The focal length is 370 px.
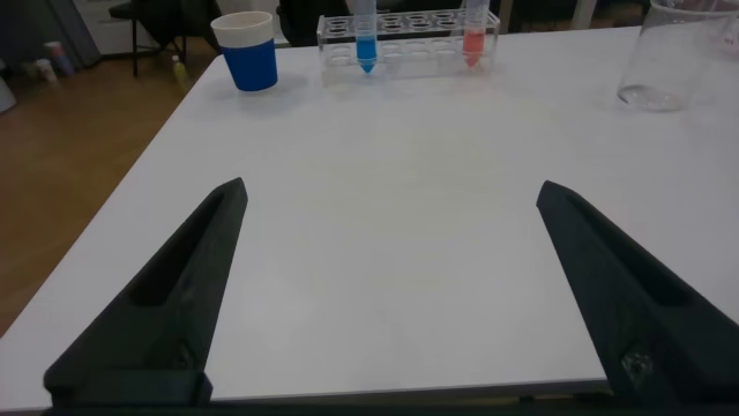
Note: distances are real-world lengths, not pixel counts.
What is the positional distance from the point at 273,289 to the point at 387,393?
0.109m

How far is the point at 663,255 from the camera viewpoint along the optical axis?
27.7cm

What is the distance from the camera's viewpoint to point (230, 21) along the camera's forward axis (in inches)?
19.34

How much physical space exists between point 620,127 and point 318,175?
0.333 metres

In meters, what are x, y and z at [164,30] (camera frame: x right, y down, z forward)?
(-1.335, -1.183, 2.484)

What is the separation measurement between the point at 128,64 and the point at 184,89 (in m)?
0.843

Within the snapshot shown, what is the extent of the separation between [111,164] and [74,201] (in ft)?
0.849

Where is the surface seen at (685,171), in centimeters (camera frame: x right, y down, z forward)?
(30.2, -3.3, 34.6)

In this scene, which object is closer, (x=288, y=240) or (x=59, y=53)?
(x=288, y=240)

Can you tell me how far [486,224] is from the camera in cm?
30.8

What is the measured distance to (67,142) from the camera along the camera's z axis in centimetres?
187.6

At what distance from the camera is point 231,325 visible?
253 millimetres

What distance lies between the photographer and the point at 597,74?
1.658 feet

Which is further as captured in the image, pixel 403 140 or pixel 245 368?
pixel 403 140

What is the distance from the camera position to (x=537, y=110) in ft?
1.449

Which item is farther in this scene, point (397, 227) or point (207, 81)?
point (207, 81)

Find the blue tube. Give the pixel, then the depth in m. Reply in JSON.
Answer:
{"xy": [366, 34], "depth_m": 0.480}

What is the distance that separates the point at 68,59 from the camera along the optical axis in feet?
8.457
